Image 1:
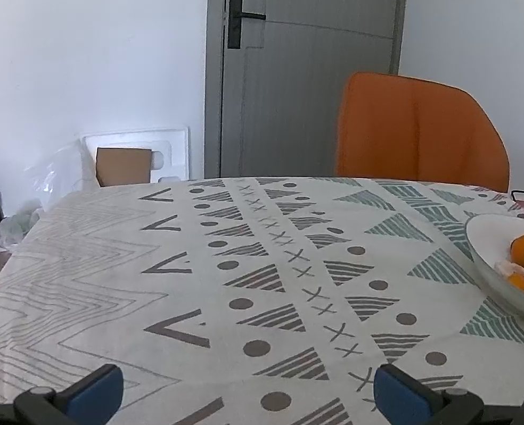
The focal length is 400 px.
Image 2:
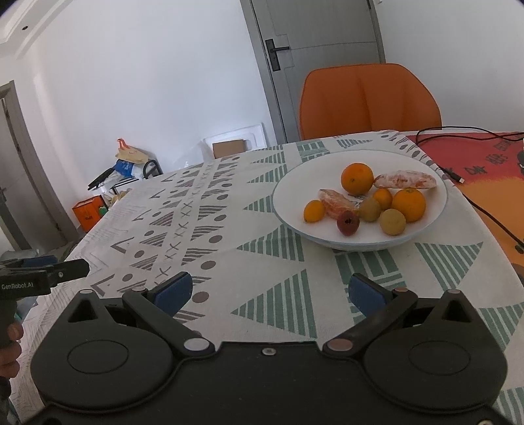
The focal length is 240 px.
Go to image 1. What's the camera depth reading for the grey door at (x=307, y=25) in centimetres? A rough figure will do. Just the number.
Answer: 159
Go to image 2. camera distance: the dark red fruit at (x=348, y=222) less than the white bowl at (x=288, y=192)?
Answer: yep
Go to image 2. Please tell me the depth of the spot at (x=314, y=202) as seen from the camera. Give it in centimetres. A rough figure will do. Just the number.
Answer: 28
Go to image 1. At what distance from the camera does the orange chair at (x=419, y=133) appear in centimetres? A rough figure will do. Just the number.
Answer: 87
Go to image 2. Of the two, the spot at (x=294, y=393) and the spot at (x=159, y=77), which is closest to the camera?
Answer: spot at (x=294, y=393)
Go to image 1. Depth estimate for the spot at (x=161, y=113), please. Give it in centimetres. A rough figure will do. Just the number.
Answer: 163
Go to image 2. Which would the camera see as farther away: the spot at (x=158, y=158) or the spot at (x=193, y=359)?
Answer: spot at (x=158, y=158)
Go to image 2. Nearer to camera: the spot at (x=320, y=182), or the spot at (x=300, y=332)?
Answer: spot at (x=300, y=332)
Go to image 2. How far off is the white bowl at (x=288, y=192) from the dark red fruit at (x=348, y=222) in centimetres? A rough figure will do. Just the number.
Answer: 9
